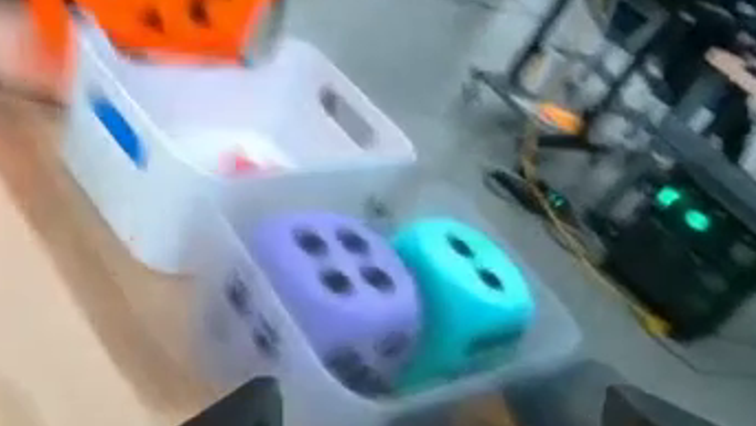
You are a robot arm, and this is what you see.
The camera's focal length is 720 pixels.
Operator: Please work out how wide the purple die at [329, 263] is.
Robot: It's about 10 cm across.
